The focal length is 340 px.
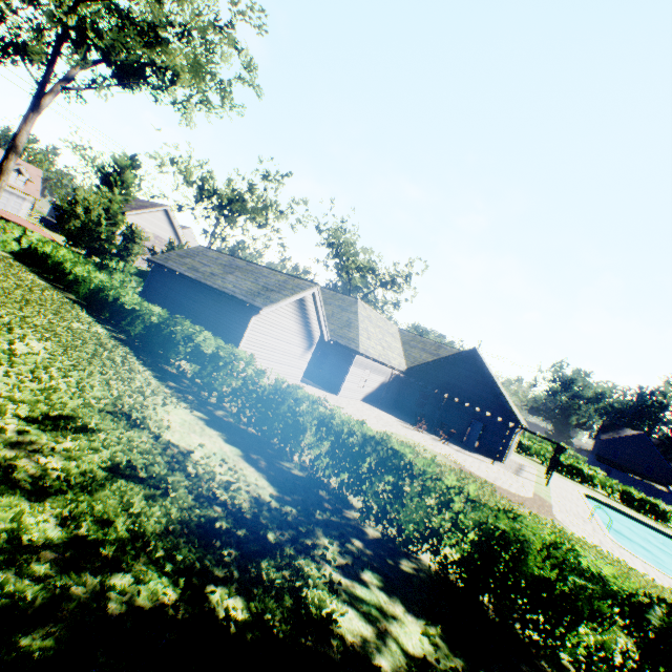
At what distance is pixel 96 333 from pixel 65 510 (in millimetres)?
9975

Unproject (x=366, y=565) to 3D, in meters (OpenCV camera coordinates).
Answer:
(0.55, 4.05, 5.93)

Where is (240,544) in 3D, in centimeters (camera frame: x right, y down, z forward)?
(-130, 286, 461)

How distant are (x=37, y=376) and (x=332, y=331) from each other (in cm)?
2015

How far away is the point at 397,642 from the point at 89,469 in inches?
184

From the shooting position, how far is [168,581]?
11.4ft

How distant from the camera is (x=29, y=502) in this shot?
138 inches

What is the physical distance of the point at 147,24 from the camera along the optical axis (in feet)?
67.6

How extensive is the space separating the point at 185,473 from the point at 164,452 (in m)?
0.71

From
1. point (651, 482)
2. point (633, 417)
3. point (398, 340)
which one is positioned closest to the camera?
point (398, 340)

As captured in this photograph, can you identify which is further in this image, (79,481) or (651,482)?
(651,482)

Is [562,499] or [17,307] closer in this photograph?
[17,307]

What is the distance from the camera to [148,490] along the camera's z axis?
4.53 m

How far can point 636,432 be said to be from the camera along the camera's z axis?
220 feet

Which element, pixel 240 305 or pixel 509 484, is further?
pixel 509 484

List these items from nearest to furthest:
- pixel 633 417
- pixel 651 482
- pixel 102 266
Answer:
pixel 102 266 < pixel 651 482 < pixel 633 417

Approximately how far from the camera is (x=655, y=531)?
28625mm

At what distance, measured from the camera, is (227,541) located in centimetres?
449

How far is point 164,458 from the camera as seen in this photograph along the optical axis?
18.4ft

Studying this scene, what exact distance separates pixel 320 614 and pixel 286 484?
3454 millimetres

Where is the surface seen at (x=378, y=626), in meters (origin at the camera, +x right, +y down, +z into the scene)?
(0.58, 3.99, 4.61)

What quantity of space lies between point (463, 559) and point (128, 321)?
14323 millimetres

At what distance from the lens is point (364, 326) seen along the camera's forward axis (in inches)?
1094
